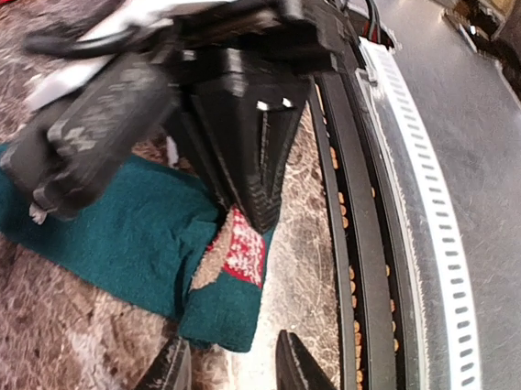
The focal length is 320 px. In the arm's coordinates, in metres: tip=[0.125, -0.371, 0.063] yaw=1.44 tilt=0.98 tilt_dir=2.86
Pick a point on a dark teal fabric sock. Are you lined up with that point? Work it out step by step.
Dark teal fabric sock: pixel (138, 243)
Spot straight below the gripper: (217, 347)
Error right in the picture ≈ -0.035 m
Error up in the picture ≈ 0.047 m
Picture right, in the arm's axes = (cos(yaw), sin(yaw)) = (cos(1.44), sin(1.44)) = (0.130, 0.991)
Picture up, in the arm's axes = (-sin(yaw), cos(yaw)) = (-0.991, 0.130)
Move = error right × picture right + error up × picture up = -0.035 × (0.130, 0.991) + 0.047 × (-0.991, 0.130) = (-0.051, -0.029) m
New position = tip + move = (0.125, -0.371) + (-0.051, -0.029) = (0.074, -0.400) m
Length of the move = √((-0.051)² + (-0.029)²) = 0.059 m
Lined up (within 0.02 m)? 0.059 ≥ 0.02, so no
